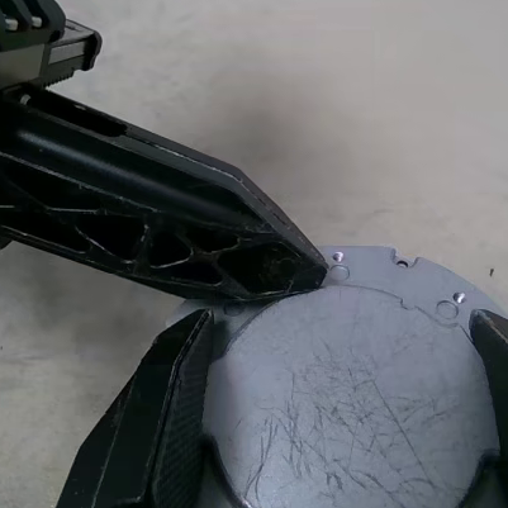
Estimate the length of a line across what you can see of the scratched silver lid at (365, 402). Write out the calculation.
Physical span: about 5.3 cm
Opposite edges: (207, 402), (490, 402)
Span in the image = 490 - 207 = 283 px
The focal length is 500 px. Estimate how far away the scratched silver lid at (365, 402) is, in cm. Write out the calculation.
Depth = focal length * physical span / span in the image = 500 * 5.3 / 283 = 9.4 cm
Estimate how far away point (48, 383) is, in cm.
11.6
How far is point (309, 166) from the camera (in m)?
0.16
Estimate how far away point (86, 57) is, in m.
0.12
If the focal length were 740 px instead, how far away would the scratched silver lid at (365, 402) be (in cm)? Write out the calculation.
Depth = focal length * physical span / span in the image = 740 * 5.3 / 283 = 13.9 cm
